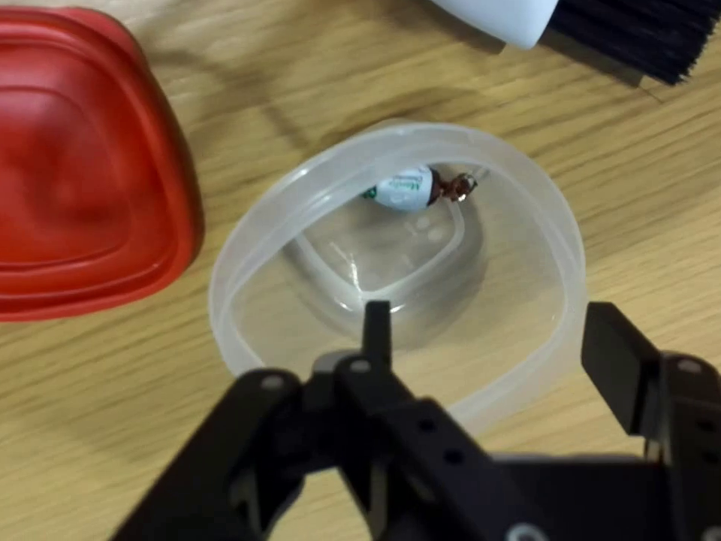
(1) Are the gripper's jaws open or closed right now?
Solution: The gripper is open, with a wide gap between its black fingers.
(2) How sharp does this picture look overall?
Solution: The picture is a little soft and grainy, though the main objects are still easy to make out.
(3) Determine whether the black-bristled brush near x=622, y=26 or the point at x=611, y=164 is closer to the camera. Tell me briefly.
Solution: That's the black-bristled brush near x=622, y=26.
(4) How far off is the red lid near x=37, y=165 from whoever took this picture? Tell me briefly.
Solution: About 199 mm.
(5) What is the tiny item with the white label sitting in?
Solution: A clear plastic container
